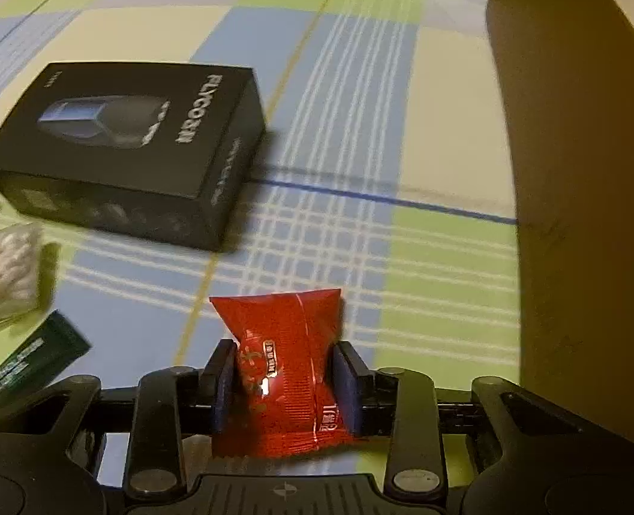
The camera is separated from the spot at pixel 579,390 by 0.117 m.
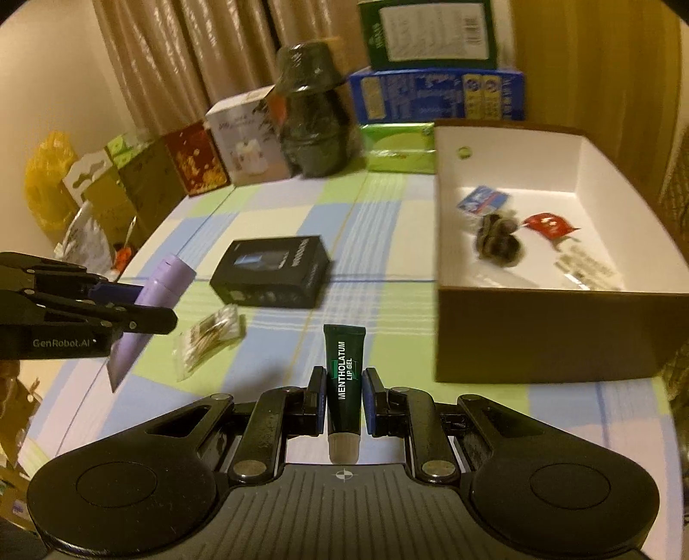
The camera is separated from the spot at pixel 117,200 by 1.014 m.
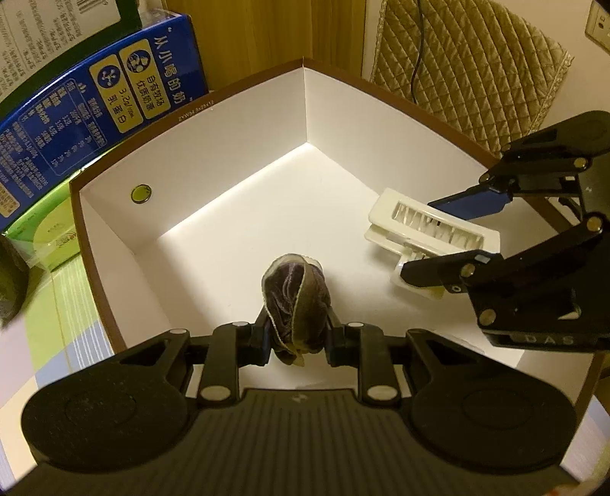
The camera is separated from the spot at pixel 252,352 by 0.104 m.
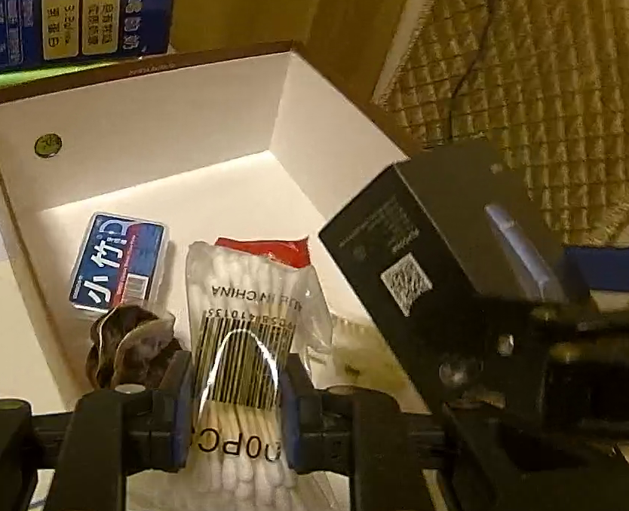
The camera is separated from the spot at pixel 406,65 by 0.833 m.
